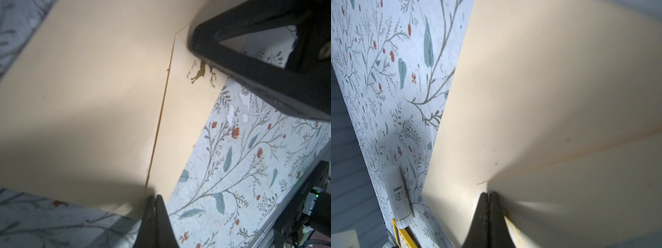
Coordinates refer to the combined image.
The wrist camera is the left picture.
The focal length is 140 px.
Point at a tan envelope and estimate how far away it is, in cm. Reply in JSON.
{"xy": [84, 96], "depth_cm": 7.0}
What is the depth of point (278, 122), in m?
0.175
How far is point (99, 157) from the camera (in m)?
0.077
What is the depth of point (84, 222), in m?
0.079
